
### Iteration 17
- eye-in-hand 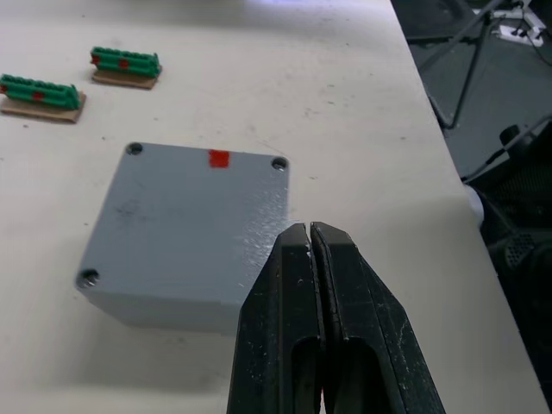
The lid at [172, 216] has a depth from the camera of 13.8cm.
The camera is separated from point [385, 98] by 27.8cm.
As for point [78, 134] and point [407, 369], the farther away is point [78, 134].

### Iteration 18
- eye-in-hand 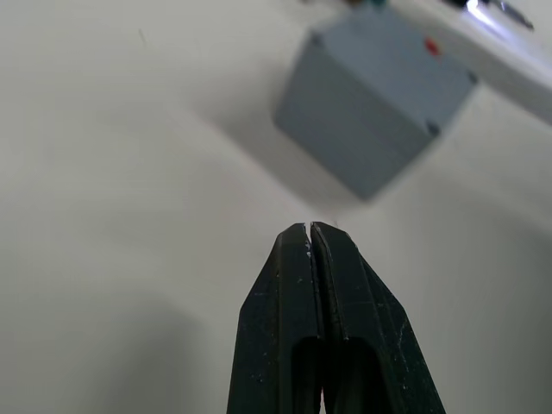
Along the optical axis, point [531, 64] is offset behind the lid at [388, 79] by 20.2cm.
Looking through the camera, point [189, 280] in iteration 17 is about 12.5cm away.
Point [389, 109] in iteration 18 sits 15.0cm from the camera.
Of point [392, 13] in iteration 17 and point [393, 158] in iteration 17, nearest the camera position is point [393, 158] in iteration 17.
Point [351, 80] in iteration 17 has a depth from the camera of 28.5cm.
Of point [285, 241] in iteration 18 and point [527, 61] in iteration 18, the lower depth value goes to point [285, 241] in iteration 18.
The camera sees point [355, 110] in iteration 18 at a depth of 16.0cm.
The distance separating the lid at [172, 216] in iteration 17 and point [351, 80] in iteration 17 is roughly 21.3cm.
